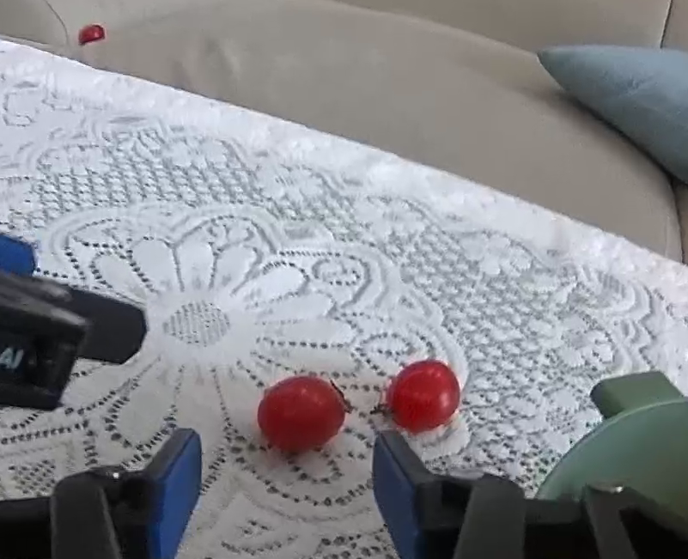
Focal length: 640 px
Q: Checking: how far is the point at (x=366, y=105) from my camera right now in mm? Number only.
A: 622
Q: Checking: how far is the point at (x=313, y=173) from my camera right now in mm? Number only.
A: 468
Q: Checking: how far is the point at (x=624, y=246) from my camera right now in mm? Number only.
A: 473
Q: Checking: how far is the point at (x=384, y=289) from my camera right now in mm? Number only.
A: 358
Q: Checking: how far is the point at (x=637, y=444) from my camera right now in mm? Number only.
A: 178
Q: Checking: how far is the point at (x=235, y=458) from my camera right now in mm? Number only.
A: 241
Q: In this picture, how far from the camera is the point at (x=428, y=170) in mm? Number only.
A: 514
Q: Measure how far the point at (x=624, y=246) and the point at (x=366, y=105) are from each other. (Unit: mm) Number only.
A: 287
